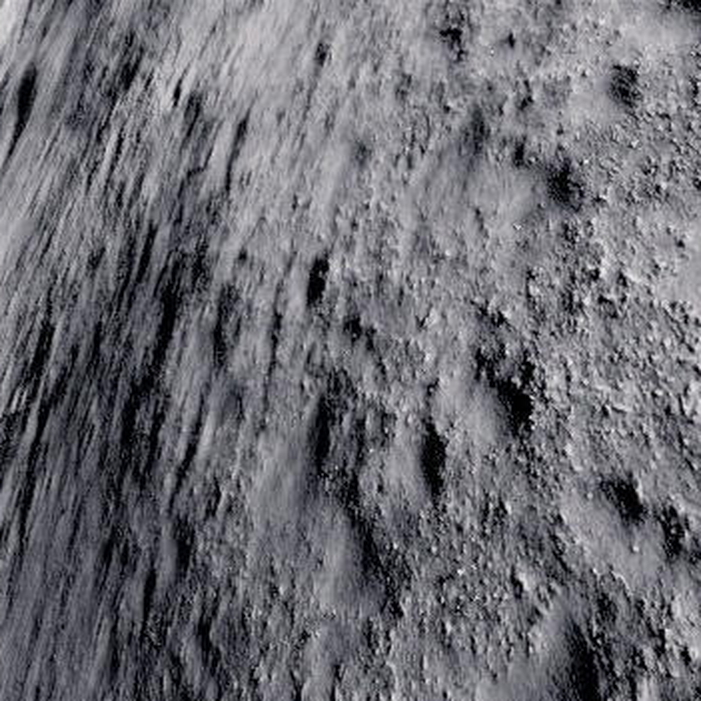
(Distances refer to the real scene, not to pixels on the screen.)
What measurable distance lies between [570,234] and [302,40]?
9956 millimetres

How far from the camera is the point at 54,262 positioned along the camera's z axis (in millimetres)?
23916

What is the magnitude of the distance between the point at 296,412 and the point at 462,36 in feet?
18.5

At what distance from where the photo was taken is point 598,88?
19.9 ft

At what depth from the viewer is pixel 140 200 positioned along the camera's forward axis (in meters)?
18.3

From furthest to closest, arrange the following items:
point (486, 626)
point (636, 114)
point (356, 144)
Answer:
point (356, 144)
point (636, 114)
point (486, 626)

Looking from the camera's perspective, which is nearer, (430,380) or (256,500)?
(430,380)

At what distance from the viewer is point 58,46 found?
64645 millimetres

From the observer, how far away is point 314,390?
8241 millimetres

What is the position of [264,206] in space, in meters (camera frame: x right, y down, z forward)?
(-1.52, -2.63, 11.49)

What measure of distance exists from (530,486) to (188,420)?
6907mm

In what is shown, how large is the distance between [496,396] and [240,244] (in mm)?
7107

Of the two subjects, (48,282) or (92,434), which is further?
(48,282)

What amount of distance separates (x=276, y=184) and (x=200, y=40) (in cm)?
1238

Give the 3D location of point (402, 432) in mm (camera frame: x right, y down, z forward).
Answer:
(558, 804, 6700)

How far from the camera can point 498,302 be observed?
619cm

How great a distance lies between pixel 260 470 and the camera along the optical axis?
8.64 metres

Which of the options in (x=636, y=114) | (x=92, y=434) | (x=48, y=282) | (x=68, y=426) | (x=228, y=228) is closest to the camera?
(x=636, y=114)

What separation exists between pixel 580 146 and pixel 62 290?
19034 mm

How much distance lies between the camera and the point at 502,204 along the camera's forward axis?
21.7ft

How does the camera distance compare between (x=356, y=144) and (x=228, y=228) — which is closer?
(x=356, y=144)

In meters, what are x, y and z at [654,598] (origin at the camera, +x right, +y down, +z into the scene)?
(2.00, 1.60, 4.24)

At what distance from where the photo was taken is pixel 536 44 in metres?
7.09
